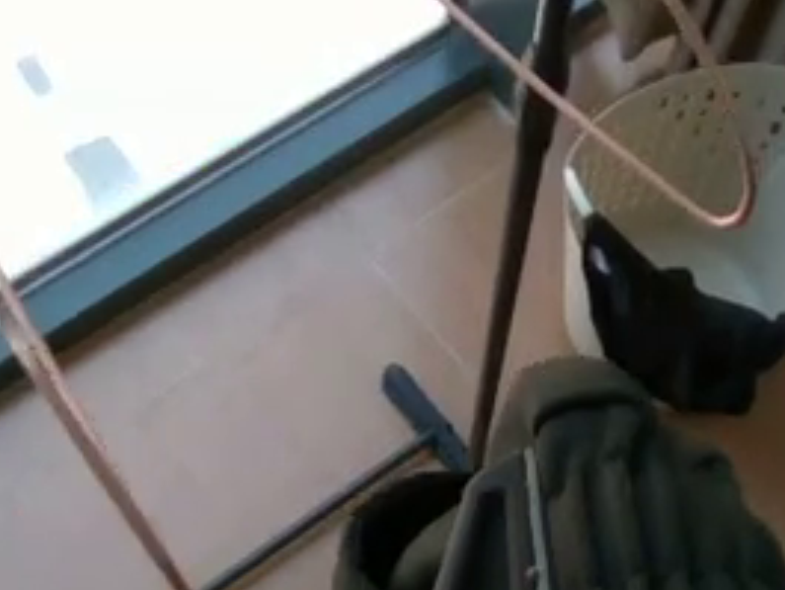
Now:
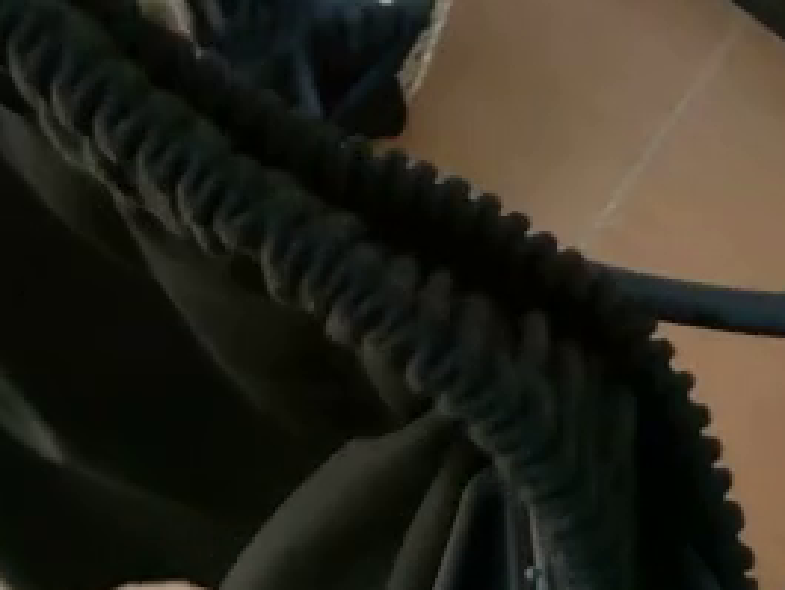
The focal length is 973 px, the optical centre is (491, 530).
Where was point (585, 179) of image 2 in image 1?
out of view
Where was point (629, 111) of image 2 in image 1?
out of view
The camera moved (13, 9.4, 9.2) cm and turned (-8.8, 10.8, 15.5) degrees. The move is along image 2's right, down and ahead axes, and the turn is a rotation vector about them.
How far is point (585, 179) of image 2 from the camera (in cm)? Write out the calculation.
Same point in image 1: out of view, so can't triangulate
Depth by eye ≈ 143.5 cm
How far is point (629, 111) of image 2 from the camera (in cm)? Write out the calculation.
Same point in image 1: out of view, so can't triangulate
Depth by eye ≈ 147.6 cm
